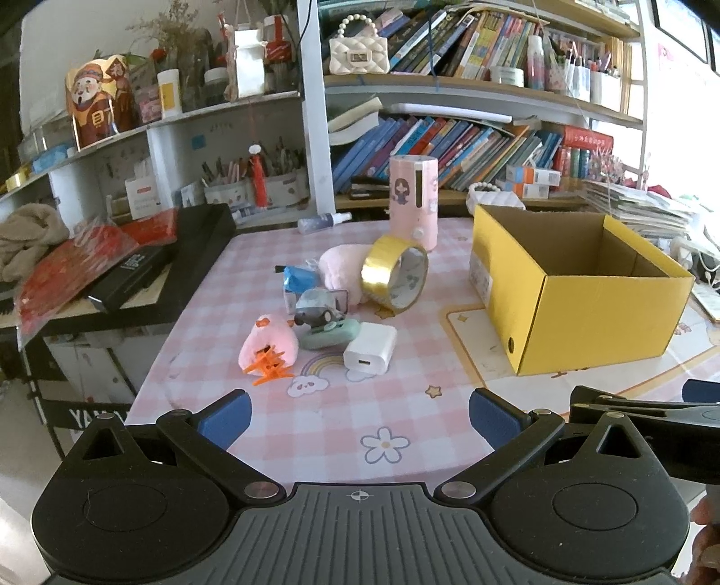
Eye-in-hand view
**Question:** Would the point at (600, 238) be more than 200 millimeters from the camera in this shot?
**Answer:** yes

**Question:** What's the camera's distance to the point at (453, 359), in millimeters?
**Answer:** 356

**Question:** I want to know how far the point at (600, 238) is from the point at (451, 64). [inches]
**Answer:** 21.2

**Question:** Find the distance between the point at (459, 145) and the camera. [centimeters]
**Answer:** 74.6

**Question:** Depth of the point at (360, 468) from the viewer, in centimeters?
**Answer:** 25.4

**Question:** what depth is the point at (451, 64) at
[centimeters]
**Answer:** 62.9

